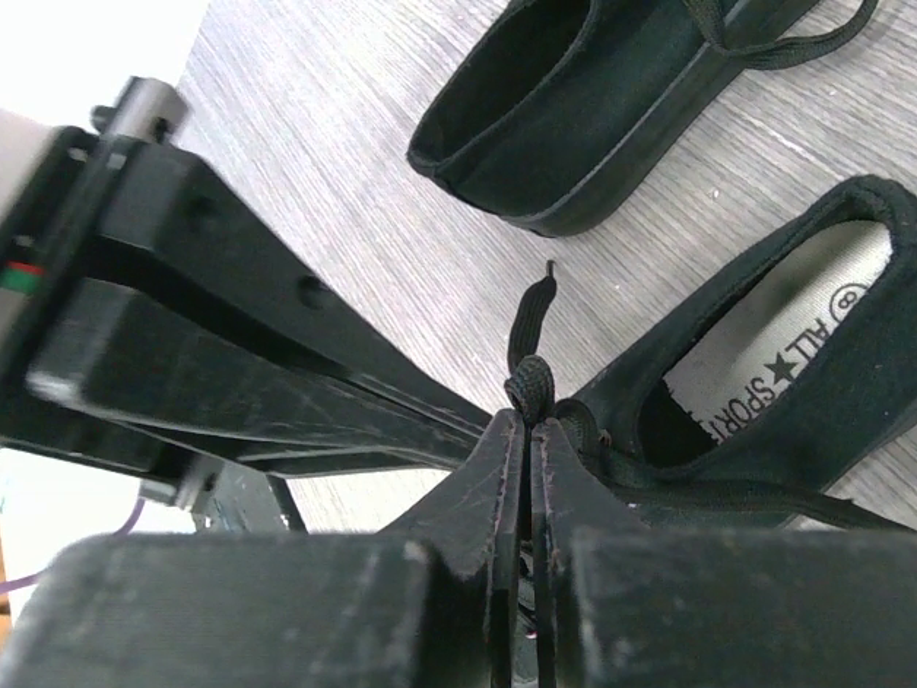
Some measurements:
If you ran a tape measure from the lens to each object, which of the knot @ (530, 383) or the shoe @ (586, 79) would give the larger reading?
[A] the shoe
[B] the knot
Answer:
A
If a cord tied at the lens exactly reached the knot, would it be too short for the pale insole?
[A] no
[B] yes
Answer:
B
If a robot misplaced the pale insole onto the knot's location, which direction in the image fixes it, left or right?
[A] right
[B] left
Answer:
A
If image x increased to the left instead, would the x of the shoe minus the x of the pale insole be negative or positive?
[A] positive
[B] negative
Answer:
A
